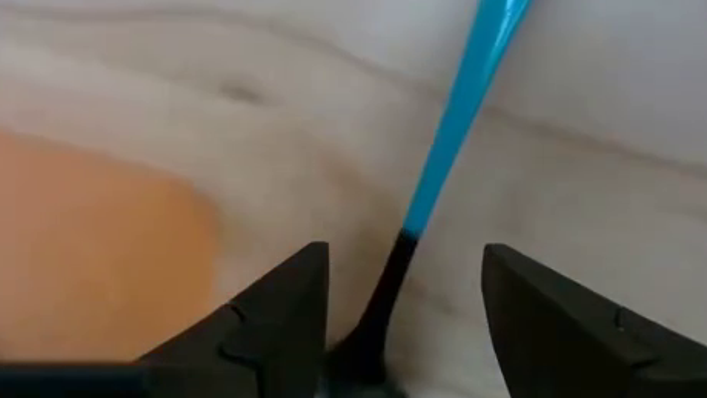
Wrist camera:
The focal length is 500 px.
[INFO] distance the blue-handled spoon at (460,129) to pixel (51,254): 13 centimeters
[INFO] measured depth of pixel (449,386): 13 centimeters
[INFO] the blue-handled spoon at (460,129) distance from lens: 11 centimeters
